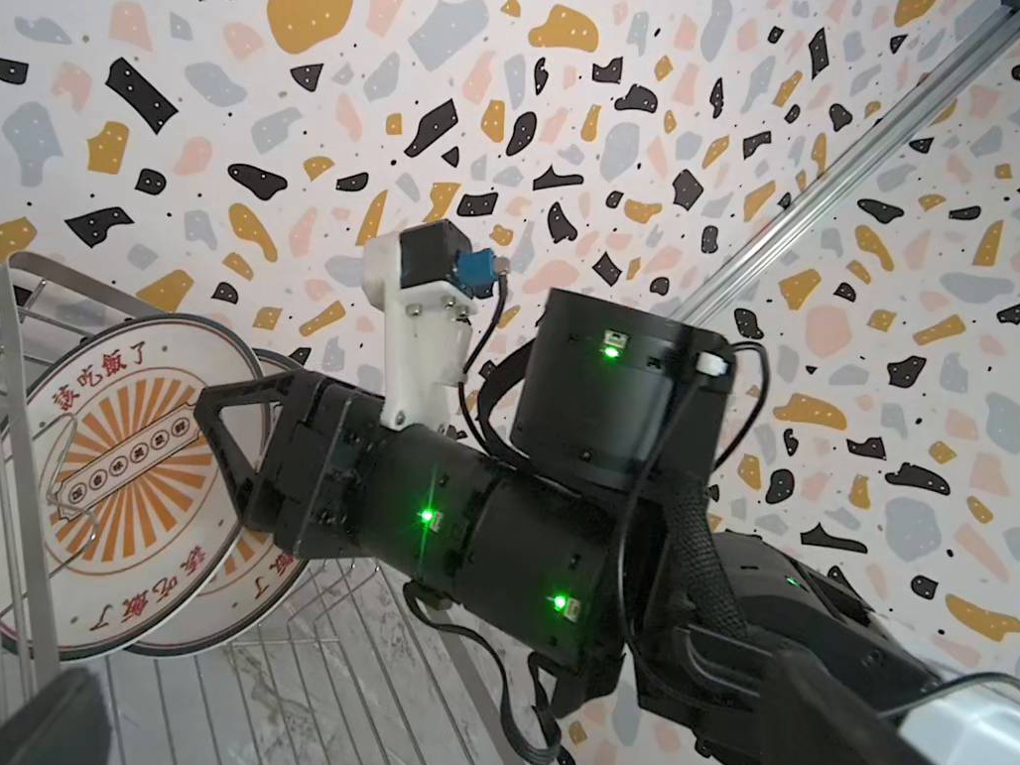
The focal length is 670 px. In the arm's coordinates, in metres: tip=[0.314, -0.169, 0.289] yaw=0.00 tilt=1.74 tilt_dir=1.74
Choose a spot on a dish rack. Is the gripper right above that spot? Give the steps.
Dish rack: at (314, 758)
Spot straight below the gripper: below the image
Offset right in the image: about 0.165 m
Offset up in the image: about 0.309 m
Image right, in the arm's axes = (cos(yaw), sin(yaw)) = (cos(0.00), sin(0.00)) = (1.000, 0.000)
Image up, in the arm's axes = (-sin(yaw), cos(yaw)) = (0.000, 1.000)
Move = offset right * image right + offset up * image up = 0.165 * (1.000, 0.000) + 0.309 * (0.000, 1.000) = (0.165, 0.309) m
New position = tip + move = (0.314, -0.169) + (0.165, 0.309) = (0.479, 0.140) m
Distance to move = sqrt(0.165^2 + 0.309^2) = 0.350 m
Lined up (within 0.02 m)? 0.350 >= 0.02, so no
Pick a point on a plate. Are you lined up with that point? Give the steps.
Plate: at (135, 510)
Spot straight below the gripper: below the image
Offset right in the image: about -0.038 m
Offset up in the image: about 0.248 m
Image right, in the arm's axes = (cos(yaw), sin(yaw)) = (cos(0.00), sin(0.00)) = (1.000, 0.000)
Image up, in the arm's axes = (-sin(yaw), cos(yaw)) = (0.000, 1.000)
Move = offset right * image right + offset up * image up = -0.038 * (1.000, 0.000) + 0.248 * (0.000, 1.000) = (-0.038, 0.248) m
New position = tip + move = (0.314, -0.169) + (-0.038, 0.248) = (0.276, 0.079) m
Distance to move = sqrt((-0.038)^2 + 0.248^2) = 0.251 m
Lined up (within 0.02 m)? 0.251 >= 0.02, so no
